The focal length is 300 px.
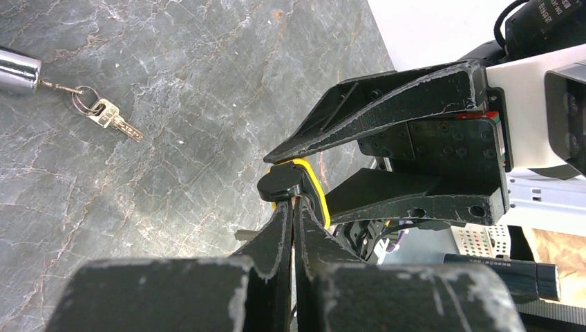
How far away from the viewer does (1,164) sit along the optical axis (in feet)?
0.59

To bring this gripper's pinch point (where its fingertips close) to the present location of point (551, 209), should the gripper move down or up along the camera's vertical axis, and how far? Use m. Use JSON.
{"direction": "down", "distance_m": 0.031}

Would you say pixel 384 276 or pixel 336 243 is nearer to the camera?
pixel 384 276

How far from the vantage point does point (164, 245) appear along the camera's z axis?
24.4cm

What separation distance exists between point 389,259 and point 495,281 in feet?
1.72

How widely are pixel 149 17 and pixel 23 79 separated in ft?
0.38

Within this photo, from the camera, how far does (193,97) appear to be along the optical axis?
0.28m

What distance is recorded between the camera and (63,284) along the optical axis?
0.20 m

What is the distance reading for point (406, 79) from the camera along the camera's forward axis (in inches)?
6.64

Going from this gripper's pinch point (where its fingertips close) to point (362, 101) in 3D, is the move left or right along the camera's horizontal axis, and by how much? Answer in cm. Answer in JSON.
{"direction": "right", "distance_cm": 4.5}

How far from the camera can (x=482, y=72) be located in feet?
0.48

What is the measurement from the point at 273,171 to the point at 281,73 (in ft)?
0.73

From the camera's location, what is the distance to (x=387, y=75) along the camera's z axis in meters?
0.18

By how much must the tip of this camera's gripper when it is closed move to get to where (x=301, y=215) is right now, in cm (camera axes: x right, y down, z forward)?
(0.3, 0.0, -3.4)

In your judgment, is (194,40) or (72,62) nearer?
(72,62)

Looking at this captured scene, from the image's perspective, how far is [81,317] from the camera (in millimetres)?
30

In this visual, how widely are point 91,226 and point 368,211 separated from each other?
19.2 cm

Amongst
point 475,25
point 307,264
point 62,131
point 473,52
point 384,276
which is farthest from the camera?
point 475,25

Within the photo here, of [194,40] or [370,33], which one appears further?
[370,33]

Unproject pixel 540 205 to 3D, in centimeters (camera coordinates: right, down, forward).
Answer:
(28.6, 4.6, 34.9)

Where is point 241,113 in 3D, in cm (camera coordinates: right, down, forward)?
(-5.9, -5.6, 31.4)

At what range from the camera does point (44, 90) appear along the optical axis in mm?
196

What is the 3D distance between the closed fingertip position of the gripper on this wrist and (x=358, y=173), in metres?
0.10

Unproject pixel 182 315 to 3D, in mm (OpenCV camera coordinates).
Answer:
(-12, 15, 30)

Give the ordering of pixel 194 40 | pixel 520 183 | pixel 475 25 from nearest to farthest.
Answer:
pixel 194 40, pixel 520 183, pixel 475 25

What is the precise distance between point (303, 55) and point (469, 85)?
0.950ft

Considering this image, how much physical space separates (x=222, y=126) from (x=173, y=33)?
3.64 inches
